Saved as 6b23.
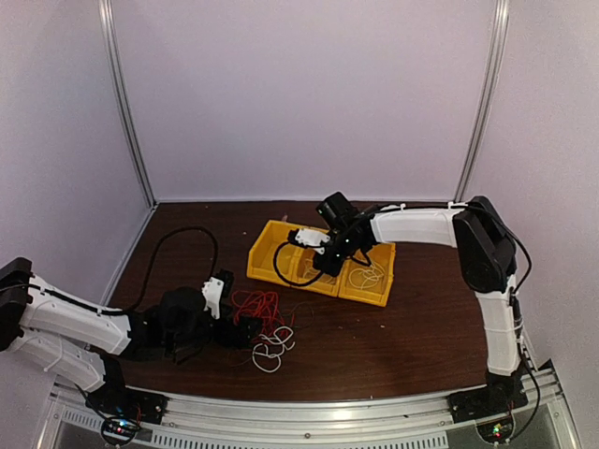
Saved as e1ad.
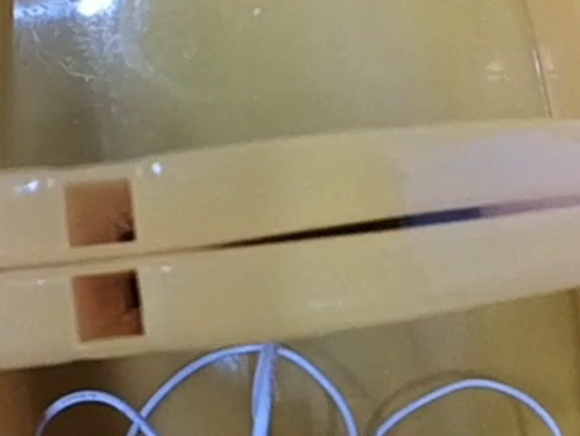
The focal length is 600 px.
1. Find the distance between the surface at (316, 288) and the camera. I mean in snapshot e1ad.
62 millimetres from the camera.
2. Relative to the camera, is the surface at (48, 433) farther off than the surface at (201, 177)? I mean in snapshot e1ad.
Yes
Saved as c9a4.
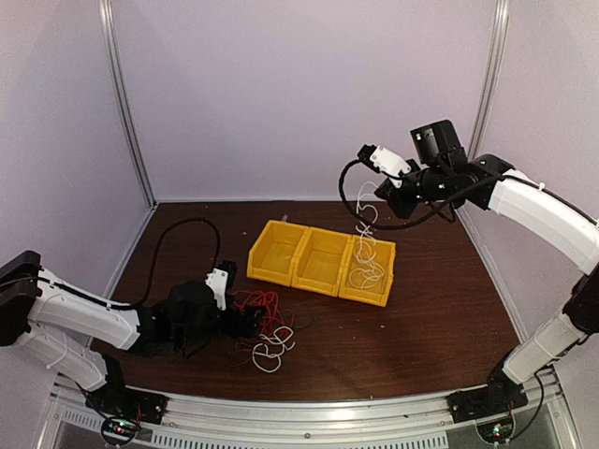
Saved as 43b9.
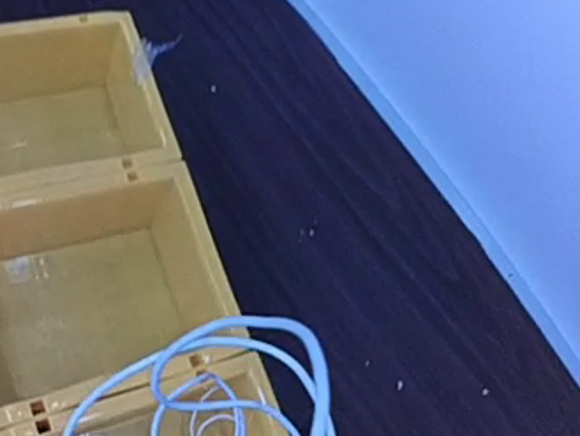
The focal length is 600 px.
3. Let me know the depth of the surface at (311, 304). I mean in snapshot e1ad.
I'd say 61 millimetres.
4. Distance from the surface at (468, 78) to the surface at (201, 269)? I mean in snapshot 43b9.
Looks like 300 millimetres.
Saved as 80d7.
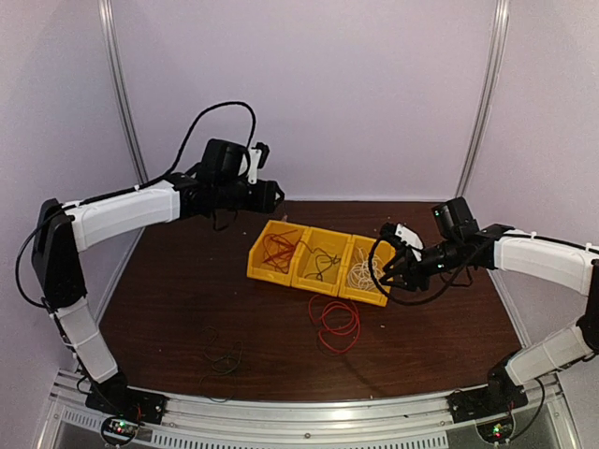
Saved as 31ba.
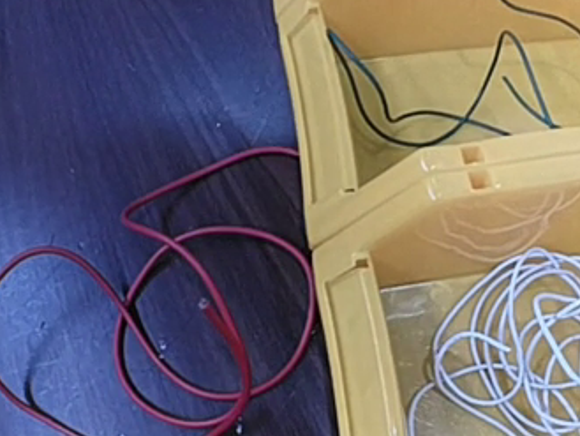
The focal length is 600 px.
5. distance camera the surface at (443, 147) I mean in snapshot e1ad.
Looks like 67 millimetres.
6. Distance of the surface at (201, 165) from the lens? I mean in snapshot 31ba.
The depth is 285 millimetres.
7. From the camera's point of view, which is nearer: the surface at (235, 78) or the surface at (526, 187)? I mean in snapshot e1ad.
The surface at (526, 187) is closer.
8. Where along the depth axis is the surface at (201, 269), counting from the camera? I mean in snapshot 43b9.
Roughly 339 millimetres.
